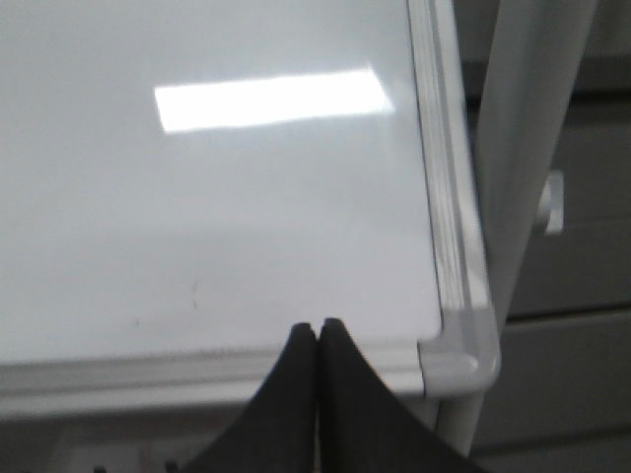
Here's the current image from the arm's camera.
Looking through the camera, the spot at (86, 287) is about 0.191m away.
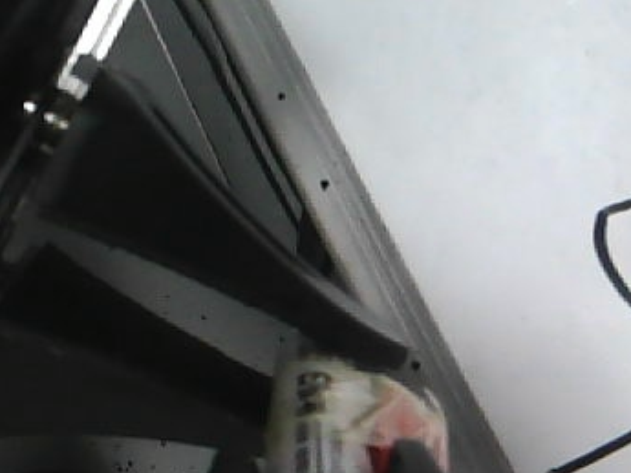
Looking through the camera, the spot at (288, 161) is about 0.282m away.
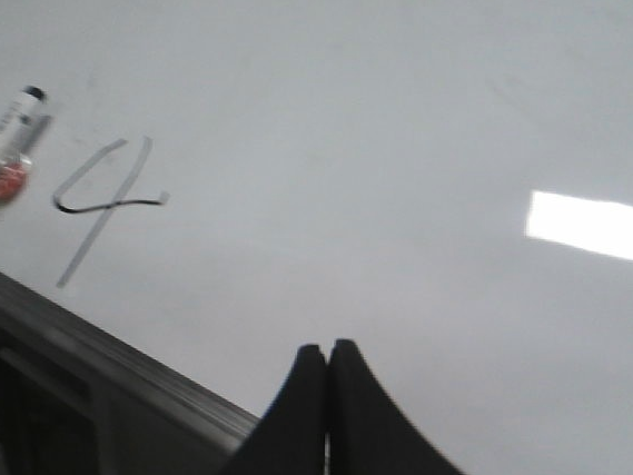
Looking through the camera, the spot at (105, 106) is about 0.382m away.
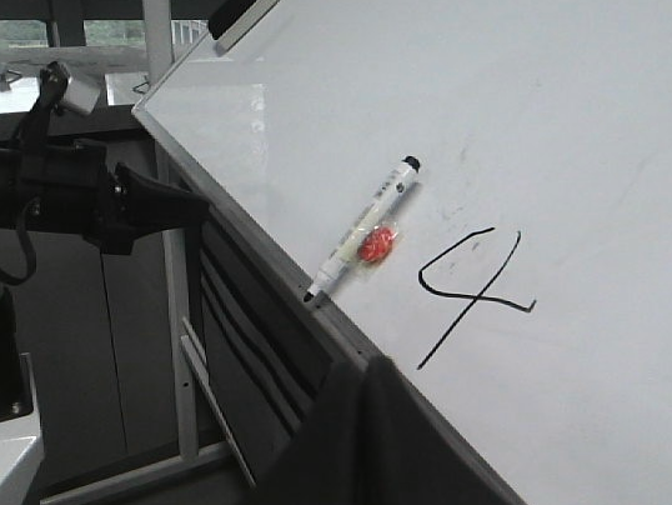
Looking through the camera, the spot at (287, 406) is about 0.558m away.
